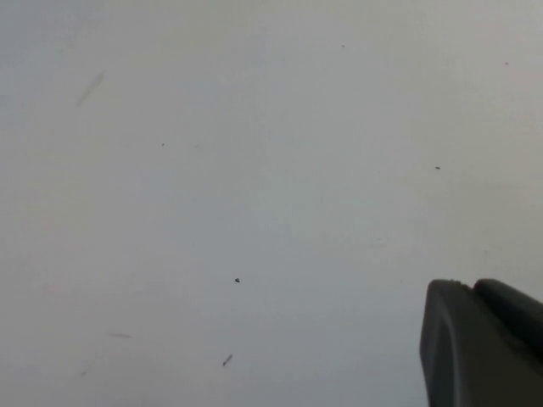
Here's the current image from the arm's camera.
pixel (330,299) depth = 11.2 inches
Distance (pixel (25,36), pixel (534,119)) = 16.5 inches
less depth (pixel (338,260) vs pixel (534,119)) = pixel (338,260)
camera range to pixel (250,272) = 11.7 inches
